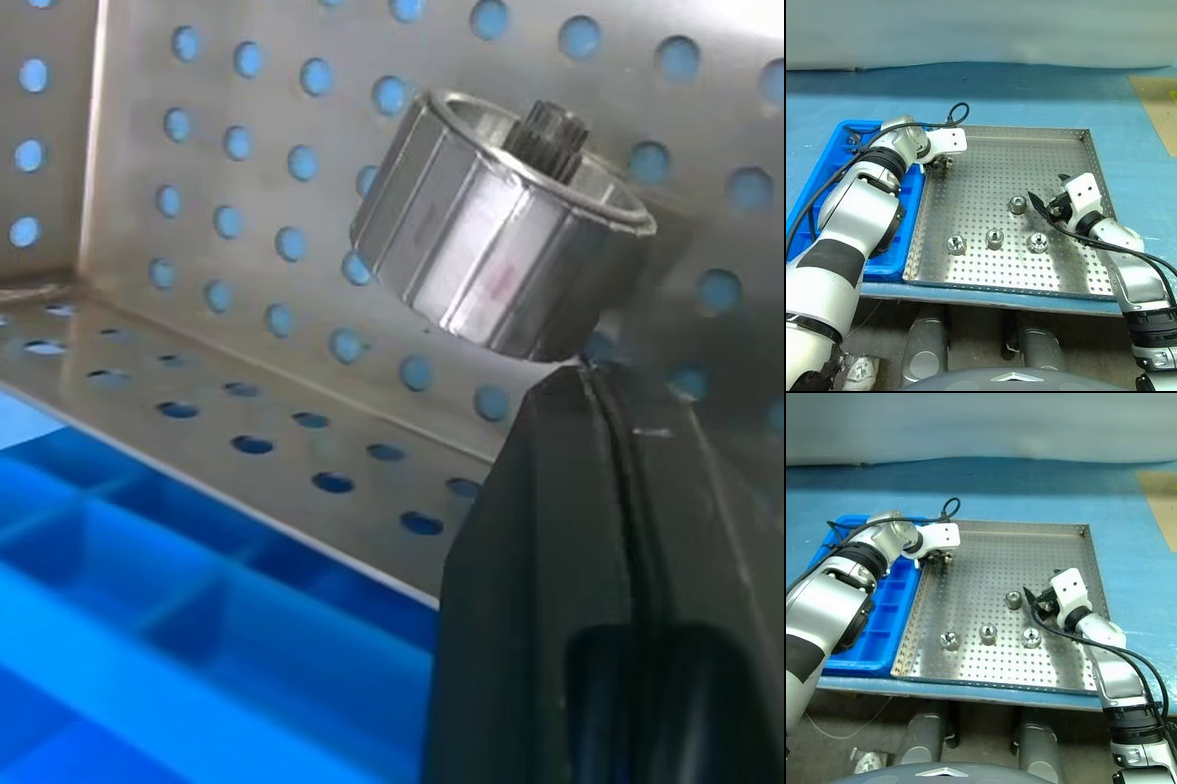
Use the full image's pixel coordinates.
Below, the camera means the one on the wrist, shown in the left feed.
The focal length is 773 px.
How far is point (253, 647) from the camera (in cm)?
9.7
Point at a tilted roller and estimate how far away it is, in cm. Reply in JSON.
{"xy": [502, 221], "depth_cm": 8.5}
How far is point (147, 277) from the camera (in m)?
0.159
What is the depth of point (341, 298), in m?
0.142
